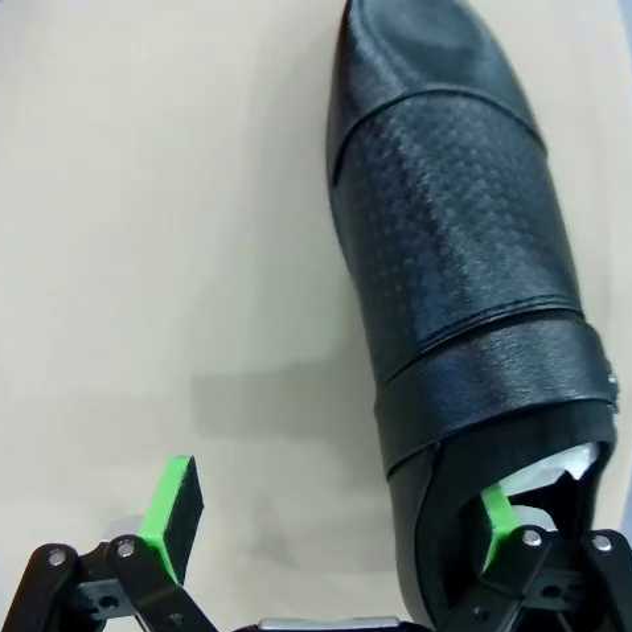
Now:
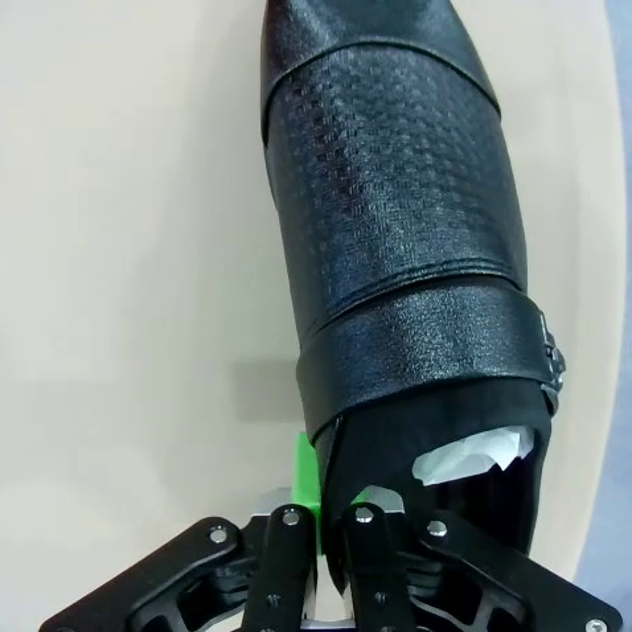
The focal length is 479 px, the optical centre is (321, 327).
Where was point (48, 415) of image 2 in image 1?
[97, 447]
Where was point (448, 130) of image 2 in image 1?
[514, 175]
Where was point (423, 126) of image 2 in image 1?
[495, 172]
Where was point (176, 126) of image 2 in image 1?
[241, 161]
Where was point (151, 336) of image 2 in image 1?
[211, 368]
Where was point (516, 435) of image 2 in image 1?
[586, 450]
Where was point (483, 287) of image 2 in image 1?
[560, 320]
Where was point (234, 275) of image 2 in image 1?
[297, 309]
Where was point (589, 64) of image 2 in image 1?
[619, 107]
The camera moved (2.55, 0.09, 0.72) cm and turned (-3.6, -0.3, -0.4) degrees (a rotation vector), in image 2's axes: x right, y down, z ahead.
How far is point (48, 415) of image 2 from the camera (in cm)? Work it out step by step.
Same point in image 1: (97, 447)
Lens distortion: too large to triangulate
Depth ~ 19.7 cm
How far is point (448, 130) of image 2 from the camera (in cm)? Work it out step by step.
Same point in image 1: (514, 175)
Lens distortion: too large to triangulate
Depth ~ 12.5 cm
